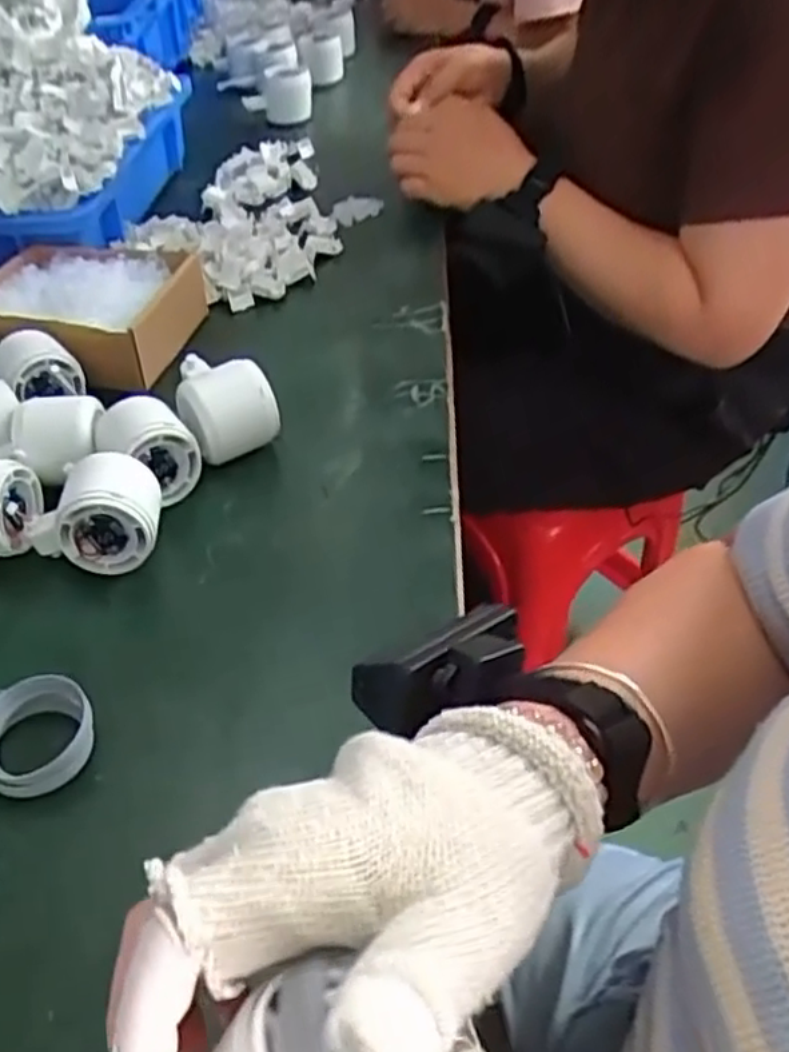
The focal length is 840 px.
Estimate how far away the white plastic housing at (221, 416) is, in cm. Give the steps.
Opposite edges: (228, 361), (228, 463)
True span: about 6.9 cm
Span in pixels = 463 - 361 = 102 px
Distance from the camera = focal length * true span / span in pixels = 840 * 6.9 / 102 = 56.8 cm
